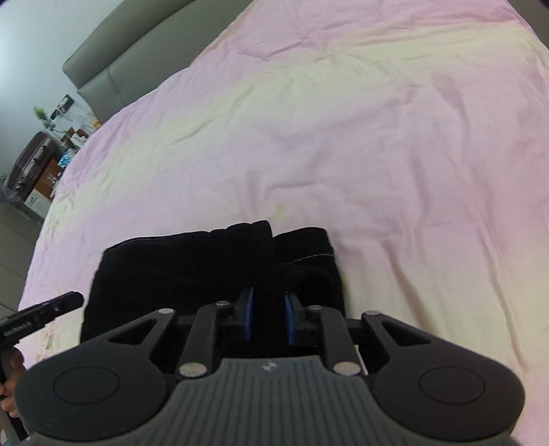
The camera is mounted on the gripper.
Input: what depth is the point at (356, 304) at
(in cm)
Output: 20.3
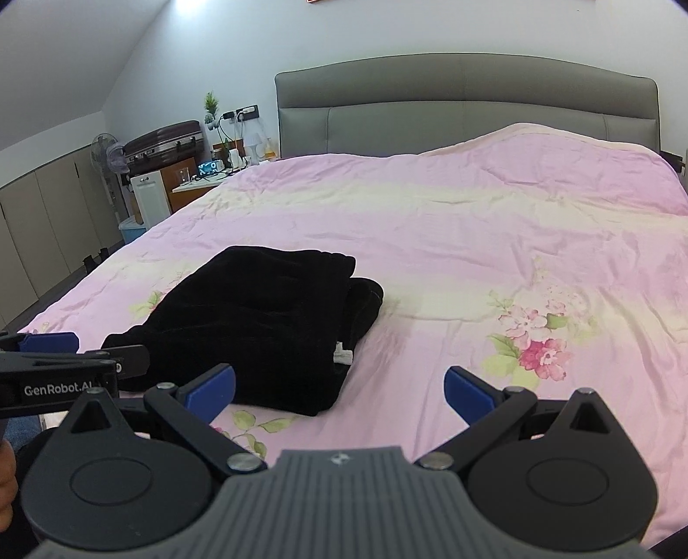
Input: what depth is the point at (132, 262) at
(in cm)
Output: 70.7
